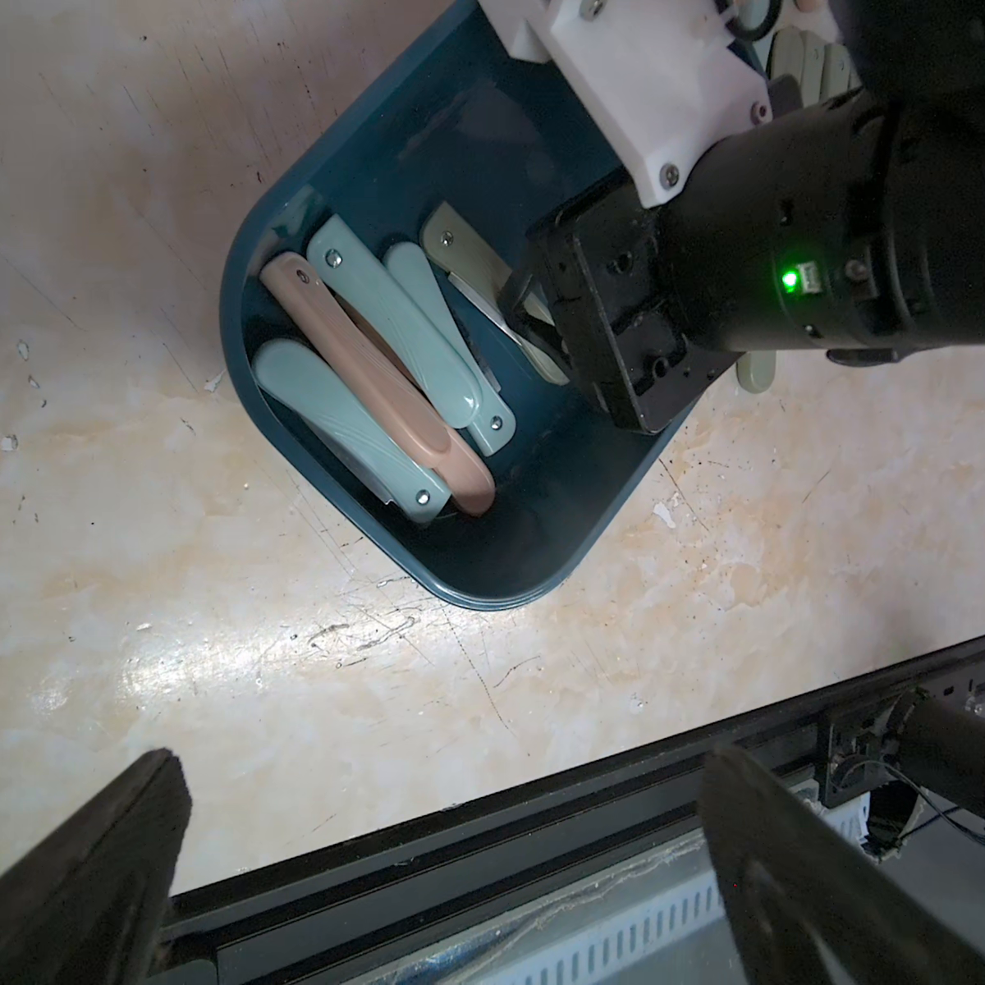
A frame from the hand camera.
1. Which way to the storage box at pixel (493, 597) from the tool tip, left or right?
right
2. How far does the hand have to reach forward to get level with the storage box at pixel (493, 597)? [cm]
approximately 10.1 cm
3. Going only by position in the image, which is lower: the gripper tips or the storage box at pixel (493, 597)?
the gripper tips
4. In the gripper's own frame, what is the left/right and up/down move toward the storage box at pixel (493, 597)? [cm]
2.2 cm to the right, 4.0 cm down
